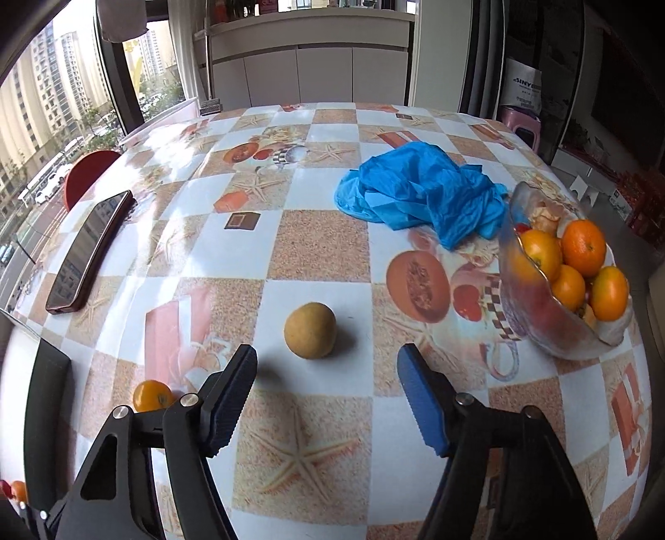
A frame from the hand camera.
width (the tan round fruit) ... 0.025 m
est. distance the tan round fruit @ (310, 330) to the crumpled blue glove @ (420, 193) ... 0.111 m
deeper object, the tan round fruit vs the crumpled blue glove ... the crumpled blue glove
